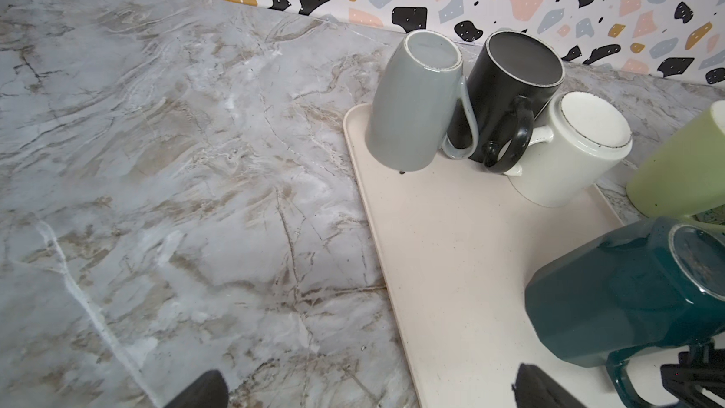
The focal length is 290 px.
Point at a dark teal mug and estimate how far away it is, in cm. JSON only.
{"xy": [651, 287], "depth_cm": 16.8}
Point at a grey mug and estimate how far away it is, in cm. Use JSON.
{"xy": [423, 86], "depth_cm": 23.4}
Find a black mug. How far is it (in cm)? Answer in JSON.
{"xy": [515, 79], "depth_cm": 24.8}
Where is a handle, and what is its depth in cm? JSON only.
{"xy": [454, 153], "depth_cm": 31.4}
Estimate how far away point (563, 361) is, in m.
0.239
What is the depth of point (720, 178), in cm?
26.8
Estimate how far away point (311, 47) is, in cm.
38.5
